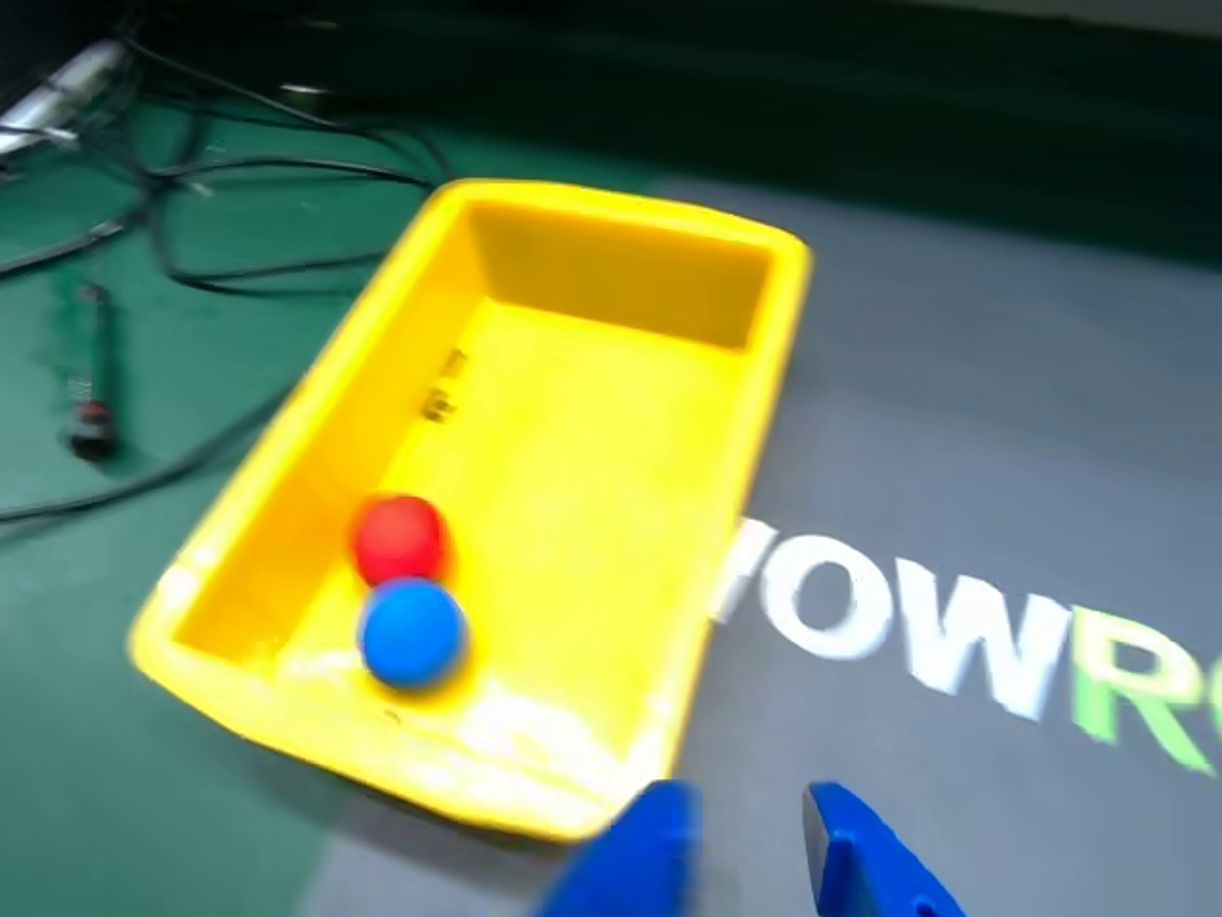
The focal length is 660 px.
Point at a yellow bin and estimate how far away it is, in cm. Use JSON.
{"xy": [571, 211], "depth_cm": 25.4}
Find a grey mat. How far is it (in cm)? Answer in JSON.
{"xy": [995, 383], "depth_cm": 27.3}
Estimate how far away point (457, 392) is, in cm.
27.8
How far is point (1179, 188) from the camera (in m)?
0.319
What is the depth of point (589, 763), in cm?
20.8
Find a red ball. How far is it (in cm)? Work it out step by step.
Location: (401, 537)
Edges: (352, 540), (445, 540)
Size in the image = 445 - 352 = 93 px
Actual size ≈ 3.1 cm
Depth = focal length × actual size / size in the image = 660 × 3.1 / 93 = 22.0 cm
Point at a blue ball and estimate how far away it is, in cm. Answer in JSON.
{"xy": [413, 631], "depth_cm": 20.6}
